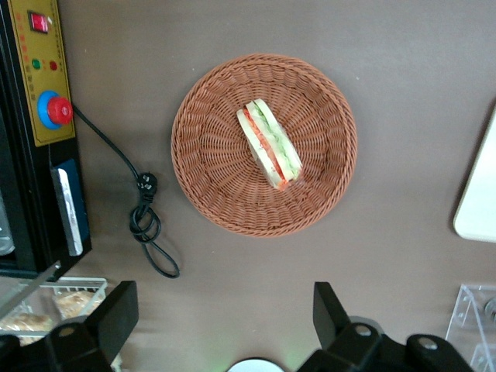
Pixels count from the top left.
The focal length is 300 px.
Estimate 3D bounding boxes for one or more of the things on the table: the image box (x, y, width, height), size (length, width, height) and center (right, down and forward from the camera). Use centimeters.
- black power cable: [73, 105, 107, 173]; [34.8, 8.9, 3.1]; [-20.2, 1.2, 55.1] cm

